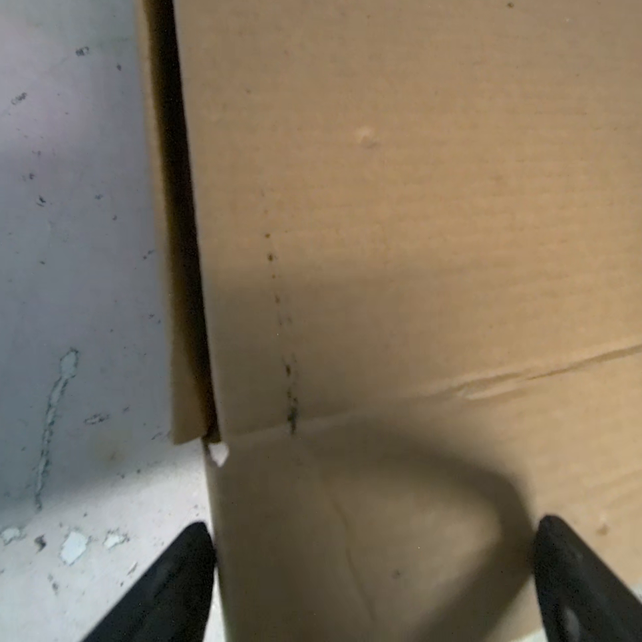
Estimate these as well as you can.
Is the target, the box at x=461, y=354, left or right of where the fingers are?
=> right
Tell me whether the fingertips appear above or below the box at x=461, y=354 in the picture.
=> below
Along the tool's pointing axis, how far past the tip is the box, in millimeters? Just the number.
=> 16
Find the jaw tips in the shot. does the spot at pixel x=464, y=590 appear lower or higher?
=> lower
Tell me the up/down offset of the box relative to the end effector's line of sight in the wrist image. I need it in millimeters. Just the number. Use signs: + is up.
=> 32
